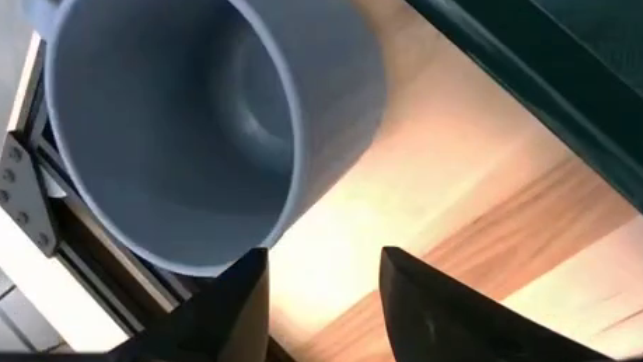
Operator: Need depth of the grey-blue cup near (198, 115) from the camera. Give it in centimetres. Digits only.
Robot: 19.0
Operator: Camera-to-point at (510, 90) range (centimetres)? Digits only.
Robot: 15.0
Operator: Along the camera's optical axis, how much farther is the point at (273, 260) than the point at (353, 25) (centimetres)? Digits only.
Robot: 8.5
